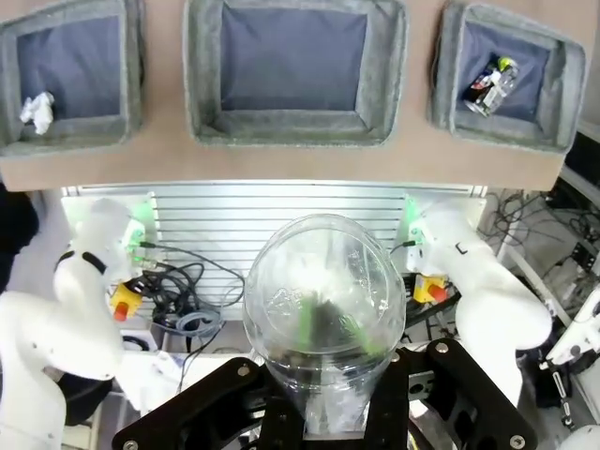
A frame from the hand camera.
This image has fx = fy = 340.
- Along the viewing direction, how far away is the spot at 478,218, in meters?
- 0.835 m
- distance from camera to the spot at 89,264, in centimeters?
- 54.4 cm
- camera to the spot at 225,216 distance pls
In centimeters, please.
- 75.7 cm
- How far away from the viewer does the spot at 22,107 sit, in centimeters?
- 40.7 cm
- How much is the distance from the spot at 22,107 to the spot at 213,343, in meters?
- 0.788 m
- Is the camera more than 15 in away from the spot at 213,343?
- yes
